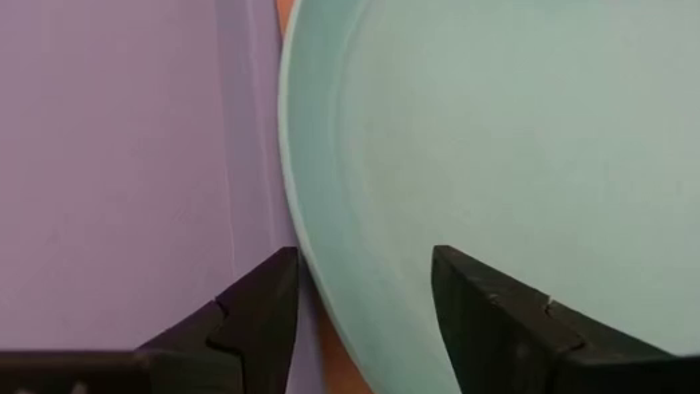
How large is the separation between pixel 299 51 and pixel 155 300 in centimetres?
8.7

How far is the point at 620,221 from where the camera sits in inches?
5.88

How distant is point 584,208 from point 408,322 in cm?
7.1

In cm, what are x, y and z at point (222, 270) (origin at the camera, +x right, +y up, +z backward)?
(-3.9, -2.2, -12.9)

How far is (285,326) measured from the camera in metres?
0.085

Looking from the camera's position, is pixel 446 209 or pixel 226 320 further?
pixel 446 209

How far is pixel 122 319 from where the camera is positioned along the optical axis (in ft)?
0.401

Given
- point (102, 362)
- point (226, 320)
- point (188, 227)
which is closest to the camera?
point (102, 362)

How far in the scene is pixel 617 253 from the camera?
0.147m

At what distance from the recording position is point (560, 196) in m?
0.149

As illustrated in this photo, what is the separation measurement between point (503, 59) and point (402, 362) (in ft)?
0.350

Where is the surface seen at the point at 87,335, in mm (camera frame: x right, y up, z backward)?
(-76, -40, -120)

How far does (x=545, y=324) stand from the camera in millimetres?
68

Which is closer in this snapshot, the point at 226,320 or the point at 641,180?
the point at 226,320

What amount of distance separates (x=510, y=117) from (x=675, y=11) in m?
0.074

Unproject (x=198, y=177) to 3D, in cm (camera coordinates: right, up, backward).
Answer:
(-4.9, 0.6, -13.5)

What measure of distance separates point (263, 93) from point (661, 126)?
5.48 inches

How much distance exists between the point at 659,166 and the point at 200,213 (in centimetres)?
15.5

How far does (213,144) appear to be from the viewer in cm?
13.9

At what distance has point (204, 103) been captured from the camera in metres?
0.142

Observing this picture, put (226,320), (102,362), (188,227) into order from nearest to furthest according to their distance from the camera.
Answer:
(102,362), (226,320), (188,227)

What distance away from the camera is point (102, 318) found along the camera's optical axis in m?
0.122
